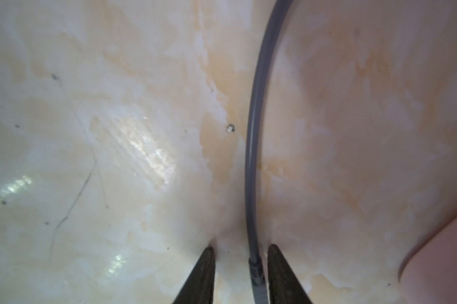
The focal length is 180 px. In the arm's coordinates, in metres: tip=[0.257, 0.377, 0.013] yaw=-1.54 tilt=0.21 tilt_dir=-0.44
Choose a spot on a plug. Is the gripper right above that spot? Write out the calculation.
Plug: at (259, 292)
Going straight down, the gripper lands at: (242, 255)
Offset right in the image ≈ 0.009 m
Offset up in the image ≈ -0.022 m
Image right, in the arm's axes = (cos(yaw), sin(yaw)) = (cos(-1.54), sin(-1.54)) = (0.031, -1.000)
Image up, in the arm's axes = (-sin(yaw), cos(yaw)) = (1.000, 0.031)
Move = offset right × image right + offset up × image up = 0.009 × (0.031, -1.000) + (-0.022) × (1.000, 0.031) = (-0.022, -0.010) m
Goal = tip + move = (0.257, 0.377) + (-0.022, -0.010) = (0.235, 0.367) m
Distance to move = √((-0.022)² + (-0.010)²) = 0.024 m
Lined up (within 0.02 m)? 0.024 ≥ 0.02, so no
